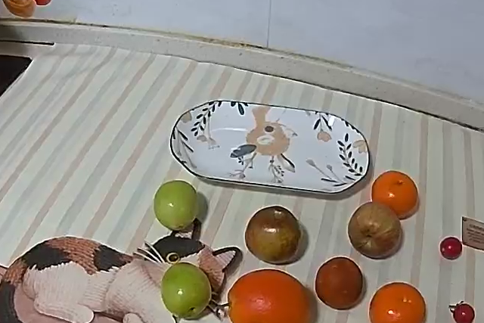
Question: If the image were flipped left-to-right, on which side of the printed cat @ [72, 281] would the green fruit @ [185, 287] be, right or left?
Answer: left

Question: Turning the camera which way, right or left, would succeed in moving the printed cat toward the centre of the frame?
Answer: left

